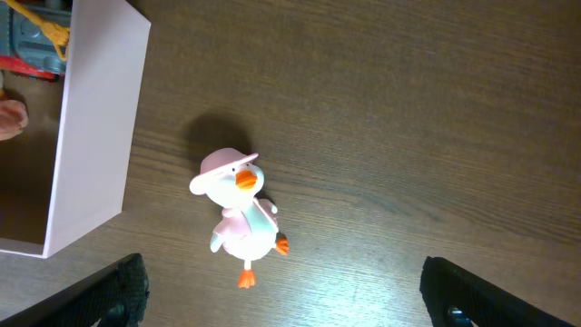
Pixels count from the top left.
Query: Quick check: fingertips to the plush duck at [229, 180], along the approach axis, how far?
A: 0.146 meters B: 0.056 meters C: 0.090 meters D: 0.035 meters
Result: A
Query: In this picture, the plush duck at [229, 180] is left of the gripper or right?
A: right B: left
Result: B
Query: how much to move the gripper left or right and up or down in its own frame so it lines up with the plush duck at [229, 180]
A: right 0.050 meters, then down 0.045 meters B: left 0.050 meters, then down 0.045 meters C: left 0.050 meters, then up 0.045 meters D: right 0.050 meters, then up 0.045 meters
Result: B
